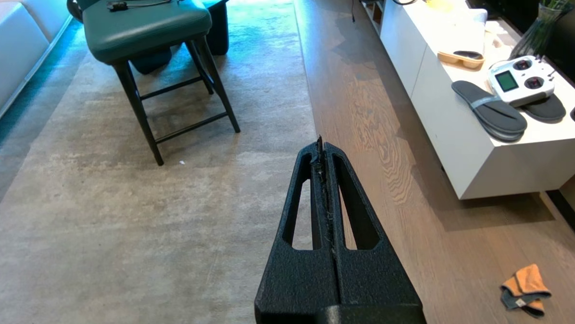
**Question:** I'm trying to tell which is farther from the camera, the surface at x=485, y=77 or the surface at x=450, y=14. Answer in a sentence.
**Answer:** I'd go with the surface at x=450, y=14.

**Question:** I'm trying to tell which is farther from the camera, the surface at x=59, y=264 or the surface at x=86, y=162. Answer in a sentence.
**Answer:** I'd go with the surface at x=86, y=162.

**Question:** I'm trying to tell which is farther from the camera, the surface at x=456, y=190 or the surface at x=419, y=70. Answer in a sentence.
**Answer:** I'd go with the surface at x=419, y=70.

**Question:** Estimate the camera's range to the surface at x=41, y=226. Tell me briefly.
**Answer:** Approximately 4 feet.

**Question:** distance from the surface at x=41, y=226 to the surface at x=86, y=162? Answer in a sentence.
**Answer:** I get 1 foot.

